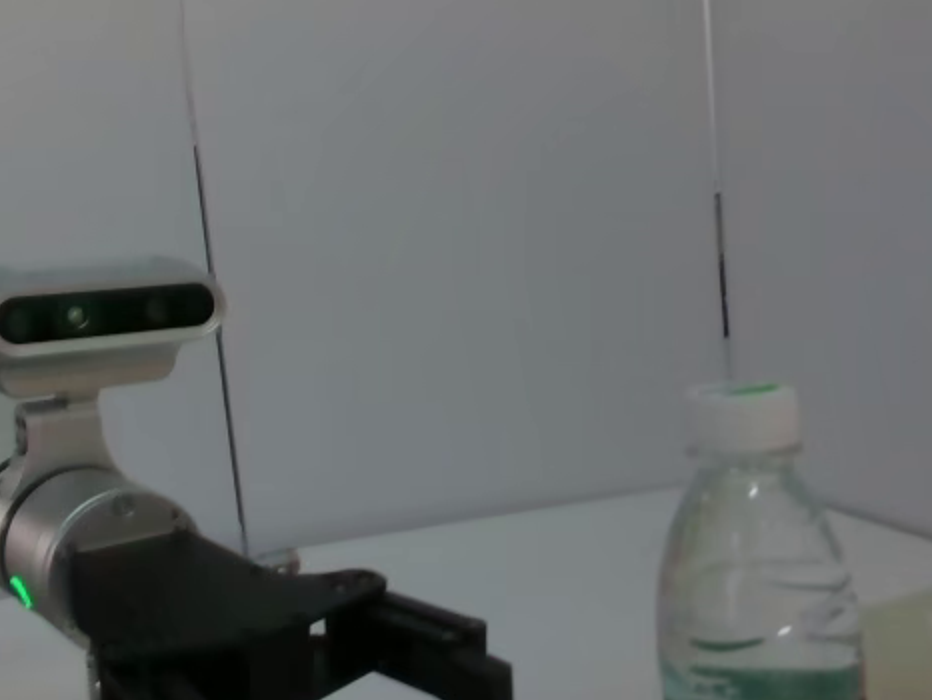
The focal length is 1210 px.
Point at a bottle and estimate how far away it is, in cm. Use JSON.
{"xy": [763, 675], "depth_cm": 35.3}
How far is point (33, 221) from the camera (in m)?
0.821
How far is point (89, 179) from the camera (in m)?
0.826
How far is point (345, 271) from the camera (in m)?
0.880
